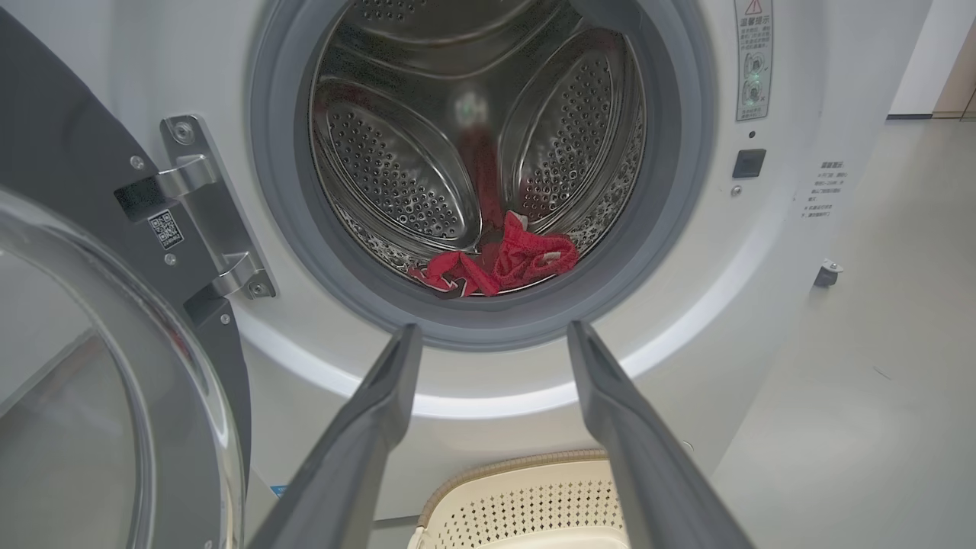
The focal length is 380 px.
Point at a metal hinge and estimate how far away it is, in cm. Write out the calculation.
Location: (191, 184)
Endpoints: (166, 118), (238, 289)
Apparent size = sqrt((238 - 166)**2 + (289 - 118)**2) = 186 px
Actual size ~ 11.2 cm
Depth = focal length * actual size / apparent size = 380 * 11.2 / 186 = 22.9 cm
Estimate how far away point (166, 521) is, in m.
0.176
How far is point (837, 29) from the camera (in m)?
0.210
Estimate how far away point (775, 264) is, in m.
0.287
